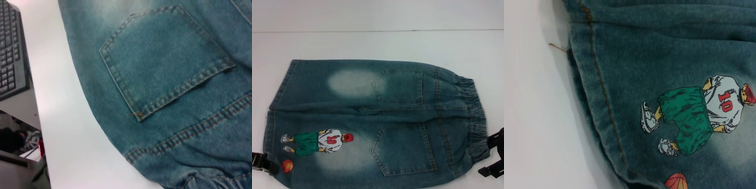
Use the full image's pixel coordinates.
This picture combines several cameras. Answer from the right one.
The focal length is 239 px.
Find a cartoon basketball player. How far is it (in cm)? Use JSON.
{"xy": [701, 118], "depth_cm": 23.4}
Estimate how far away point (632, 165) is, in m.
0.181
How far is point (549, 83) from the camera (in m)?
0.160
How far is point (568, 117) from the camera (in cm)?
16.4
